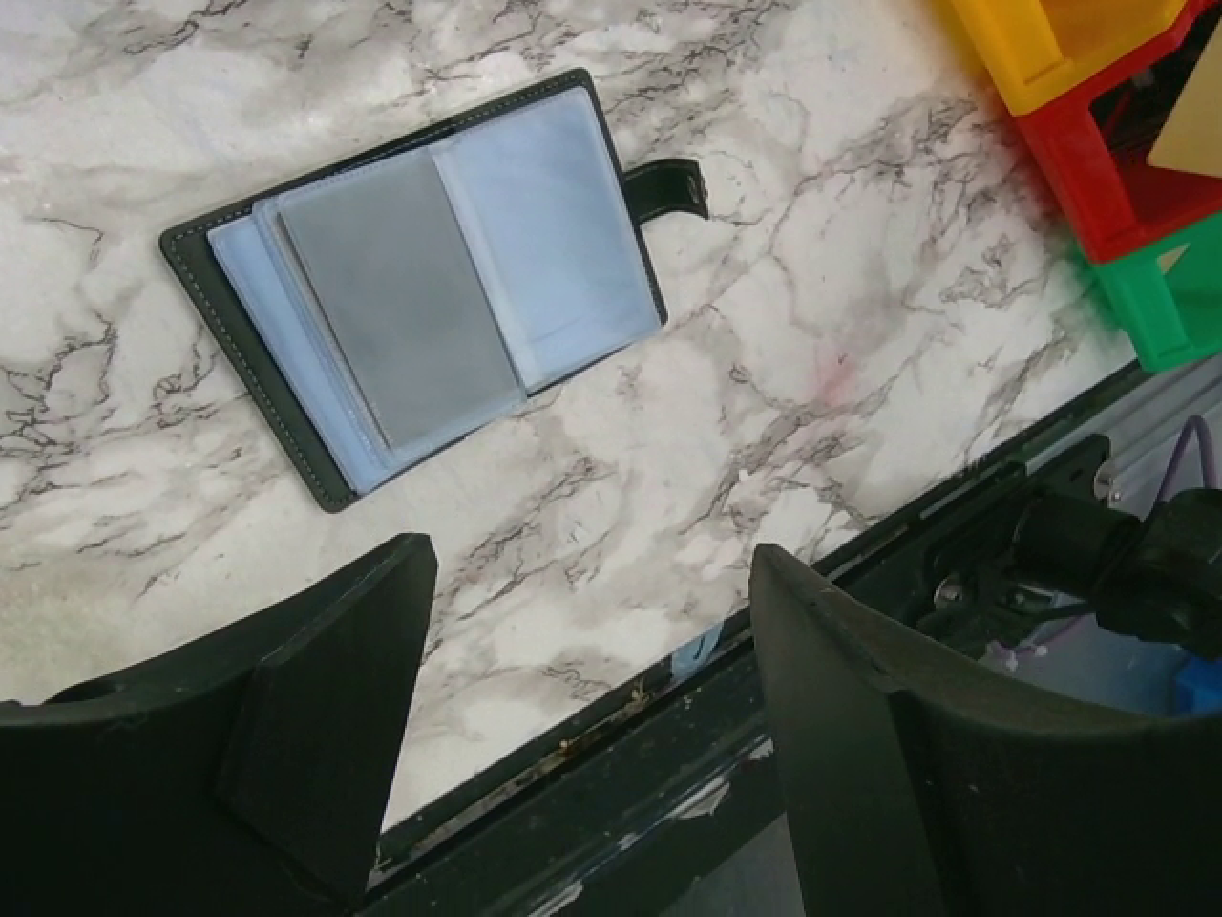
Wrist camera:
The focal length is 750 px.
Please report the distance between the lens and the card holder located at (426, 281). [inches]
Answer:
Around 10.0 inches.
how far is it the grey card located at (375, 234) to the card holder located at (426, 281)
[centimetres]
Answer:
That's roughly 2.2 centimetres.
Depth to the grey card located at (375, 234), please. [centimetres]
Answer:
Its depth is about 24.2 centimetres.
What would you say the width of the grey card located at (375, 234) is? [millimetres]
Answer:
It measures about 52 millimetres.
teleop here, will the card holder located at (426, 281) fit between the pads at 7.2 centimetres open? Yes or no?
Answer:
No
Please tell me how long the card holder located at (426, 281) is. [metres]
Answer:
Best guess, 0.149 metres.
